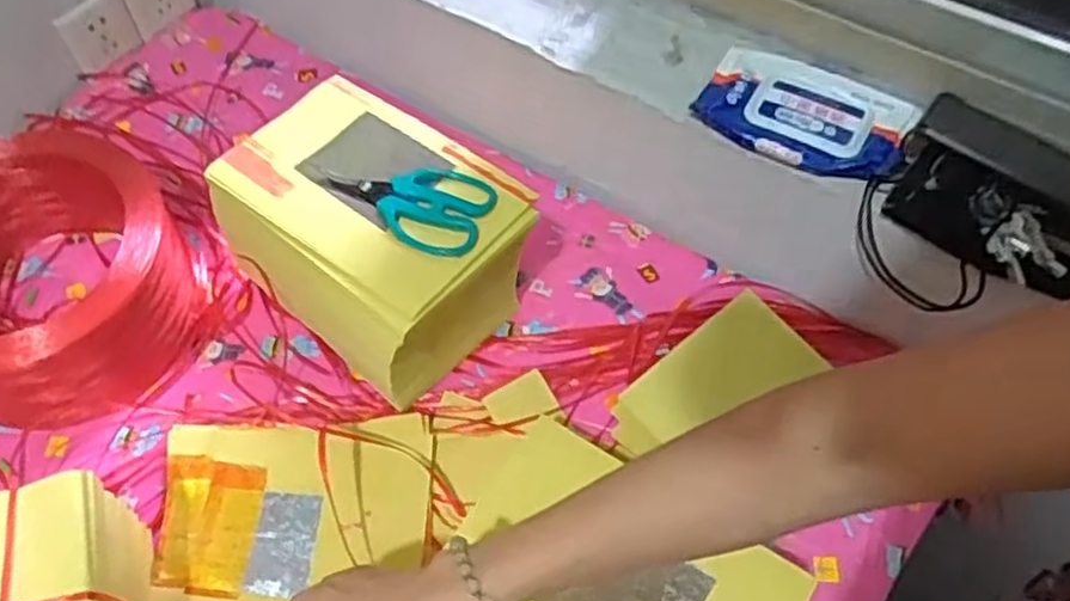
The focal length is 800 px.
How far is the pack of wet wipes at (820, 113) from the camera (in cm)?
69.2
